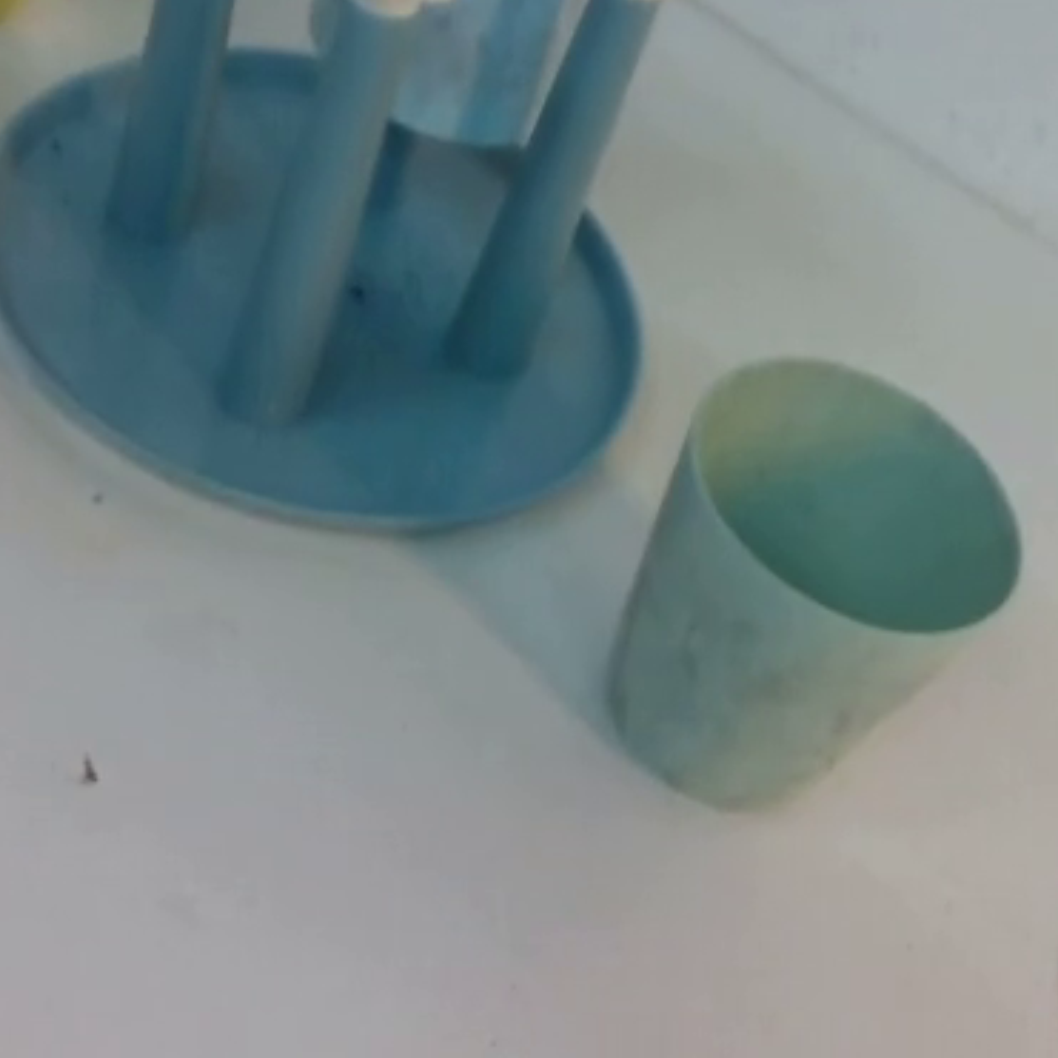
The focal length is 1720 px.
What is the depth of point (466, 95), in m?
0.453
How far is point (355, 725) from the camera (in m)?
0.392
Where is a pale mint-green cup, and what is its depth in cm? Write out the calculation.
Pixel: (836, 537)
Endpoints: (622, 733), (938, 417)
Size in the image = sqrt((938 - 622)^2 + (733 - 417)^2) = 447 px
Real size ≈ 10.4 cm
Distance = focal length * real size / size in the image = 1720 * 10.4 / 447 = 40.0 cm
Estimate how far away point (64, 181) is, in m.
0.481
